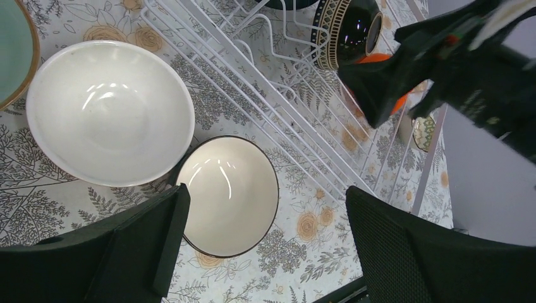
Suppose the white bowl seen at [110, 105] gets flicked horizontally so it leaves the picture as soon as possible. Does it go right or left? Left.
If the white bowl seen at [110, 105] had to be moved to sit on the centre marker, should it go left or right? Right.
